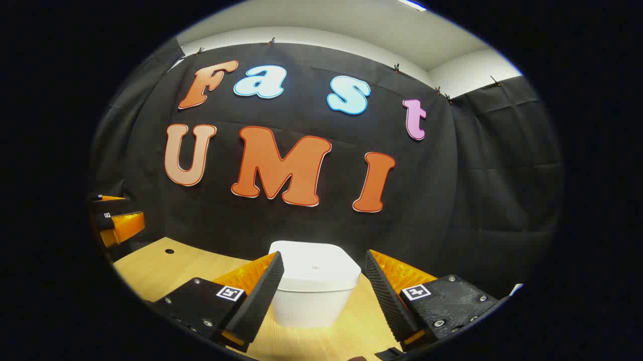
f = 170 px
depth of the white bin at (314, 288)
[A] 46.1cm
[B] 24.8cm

B

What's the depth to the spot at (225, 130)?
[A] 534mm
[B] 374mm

A

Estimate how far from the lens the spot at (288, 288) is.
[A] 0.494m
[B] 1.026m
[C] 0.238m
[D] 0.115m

C

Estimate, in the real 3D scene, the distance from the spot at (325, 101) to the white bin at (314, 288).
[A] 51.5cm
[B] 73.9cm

B

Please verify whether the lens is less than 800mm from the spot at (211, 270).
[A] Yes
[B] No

A

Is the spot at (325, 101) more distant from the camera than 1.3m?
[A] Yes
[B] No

B

